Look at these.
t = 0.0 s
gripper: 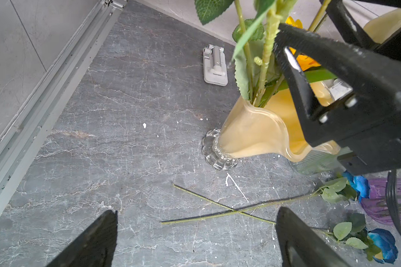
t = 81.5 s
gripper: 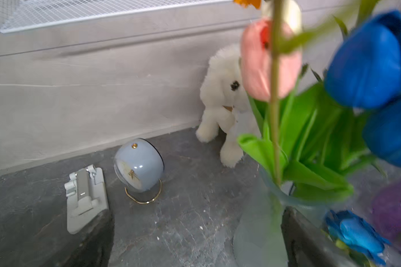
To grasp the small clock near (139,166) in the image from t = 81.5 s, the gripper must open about 8.5 cm.
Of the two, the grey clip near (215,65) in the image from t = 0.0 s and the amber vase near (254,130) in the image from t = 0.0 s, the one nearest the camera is the amber vase.
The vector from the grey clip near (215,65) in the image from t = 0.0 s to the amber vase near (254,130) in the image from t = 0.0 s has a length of 29.0 cm.
